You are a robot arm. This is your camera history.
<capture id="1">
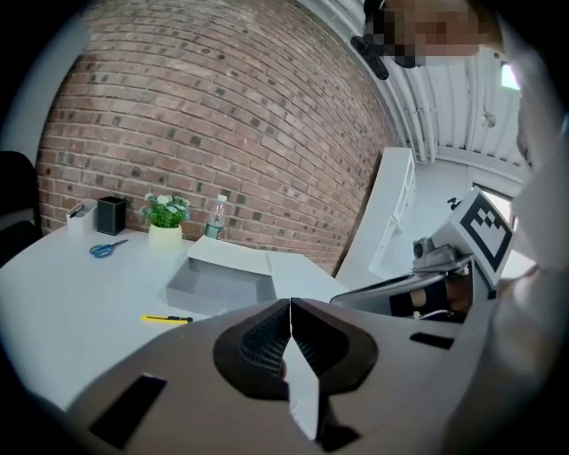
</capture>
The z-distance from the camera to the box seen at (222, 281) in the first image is three hundred forty-eight millimetres.
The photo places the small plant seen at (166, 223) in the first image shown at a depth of three hundred sixty millimetres.
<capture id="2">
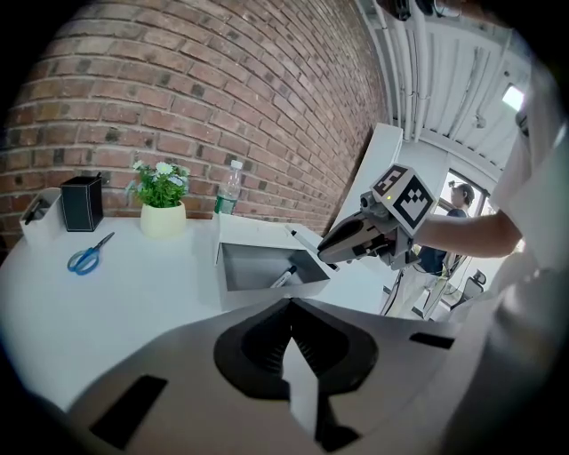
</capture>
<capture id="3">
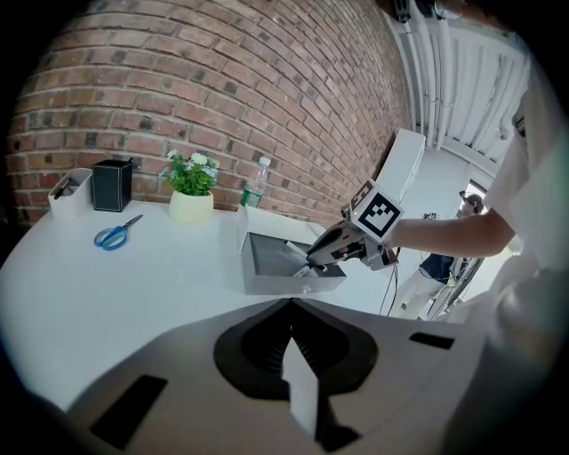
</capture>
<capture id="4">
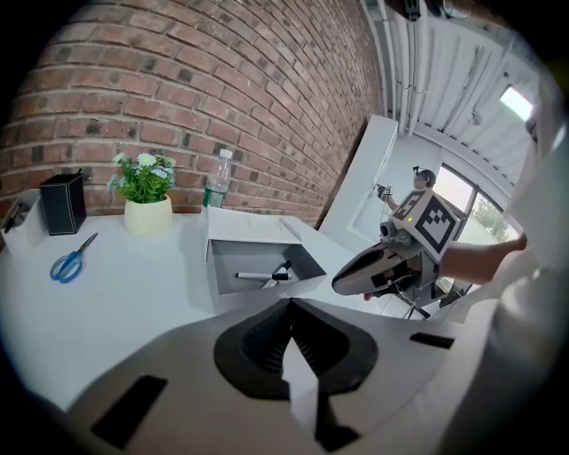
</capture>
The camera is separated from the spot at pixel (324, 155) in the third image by six hundred fifty-seven millimetres.
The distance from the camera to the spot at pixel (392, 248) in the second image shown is one hundred seventy-seven millimetres.
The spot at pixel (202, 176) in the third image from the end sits three hundred ninety-one millimetres from the camera.
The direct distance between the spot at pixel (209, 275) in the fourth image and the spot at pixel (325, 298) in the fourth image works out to two hundred sixty-five millimetres.
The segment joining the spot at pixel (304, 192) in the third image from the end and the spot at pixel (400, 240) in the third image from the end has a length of seven hundred thirty-one millimetres.
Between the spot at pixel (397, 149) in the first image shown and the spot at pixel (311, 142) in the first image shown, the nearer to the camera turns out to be the spot at pixel (311, 142) in the first image shown.
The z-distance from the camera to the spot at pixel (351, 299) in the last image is three hundred thirty-two millimetres.
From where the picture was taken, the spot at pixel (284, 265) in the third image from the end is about three hundred seventy-three millimetres away.
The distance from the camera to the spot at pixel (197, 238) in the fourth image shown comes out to three hundred thirteen millimetres.
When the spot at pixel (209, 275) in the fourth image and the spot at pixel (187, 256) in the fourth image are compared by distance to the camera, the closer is the spot at pixel (209, 275) in the fourth image.
